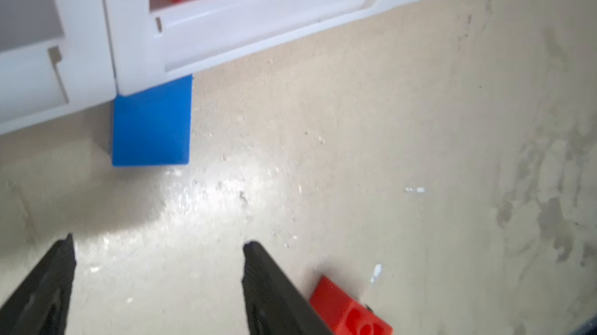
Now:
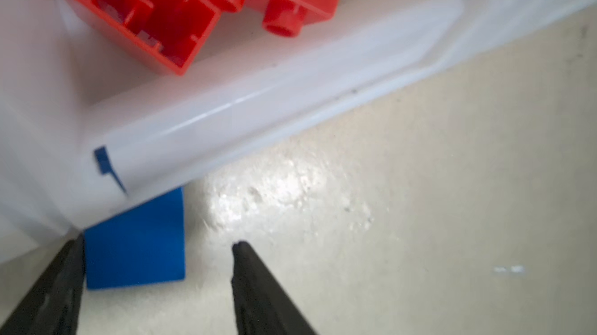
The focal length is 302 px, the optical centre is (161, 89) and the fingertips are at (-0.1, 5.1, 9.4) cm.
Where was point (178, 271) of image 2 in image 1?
[183, 157]
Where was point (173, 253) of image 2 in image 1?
[181, 139]
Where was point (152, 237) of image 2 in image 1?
[166, 121]
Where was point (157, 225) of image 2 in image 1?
[171, 110]
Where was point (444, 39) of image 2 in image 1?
out of view
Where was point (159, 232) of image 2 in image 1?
[171, 117]
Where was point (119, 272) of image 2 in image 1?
[139, 150]
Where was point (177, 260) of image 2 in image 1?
[183, 146]
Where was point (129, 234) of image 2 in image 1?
[149, 115]
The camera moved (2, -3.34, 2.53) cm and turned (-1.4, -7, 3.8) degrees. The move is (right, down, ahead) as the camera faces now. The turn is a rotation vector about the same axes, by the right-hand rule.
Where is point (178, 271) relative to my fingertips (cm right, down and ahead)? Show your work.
Match in image 1: (183, 157)
Lens distortion: small
Without the rotation = (183, 157) rotated by (1.4, 7, -3.8) degrees = (225, 148)
Parallax in y = 148 − 271 = -123 px
Pixels from centre = 148 − 89 = 59 px
Depth = (focal length × move down − pixels from centre × move ahead) / parallax = (302 × (-3.34) − 59 × 2.53) / (-123) = (-1008.68 − 149.27) / (-123) = -1157.95 / (-123) = 9.4 cm
Right of the camera ≈ 0.5 cm
Down from the camera ≈ 5.3 cm
Offset = (right, down, depth) − fingertips = (0.5, 5.3, 9.4) − (-0.1, 5.1, 9.4) = (0.6, 0.2, 0.0) cm
Between the fingers? yes
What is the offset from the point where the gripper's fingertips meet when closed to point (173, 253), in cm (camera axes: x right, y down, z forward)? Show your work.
Match in image 1: (181, 139)
Lens distortion: small
Without the rotation = (181, 139) rotated by (1.4, 7, -3.8) degrees = (221, 130)
Parallax in y = 130 − 253 = -123 px
Pixels from centre = 130 − 89 = 41 px
Depth = (focal length × move down − pixels from centre × move ahead) / parallax = (302 × (-3.34) − 41 × 2.53) / (-123) = (-1008.68 − 103.73) / (-123) = -1112.41 / (-123) = 9.0 cm
Right of the camera ≈ 0.4 cm
Down from the camera ≈ 4.6 cm
Offset = (right, down, depth) − fingertips = (0.4, 4.6, 9.0) − (-0.1, 5.1, 9.4) = (0.5, -0.5, -0.4) cm
Between the fingers? yes
